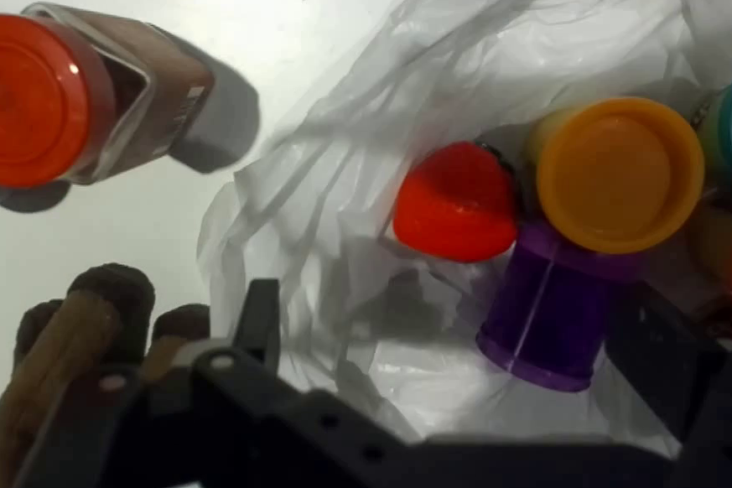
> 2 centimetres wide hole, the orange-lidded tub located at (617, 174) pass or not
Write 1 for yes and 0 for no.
0
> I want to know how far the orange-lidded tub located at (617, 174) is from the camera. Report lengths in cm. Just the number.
20.3
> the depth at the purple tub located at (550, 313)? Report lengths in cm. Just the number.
22.8
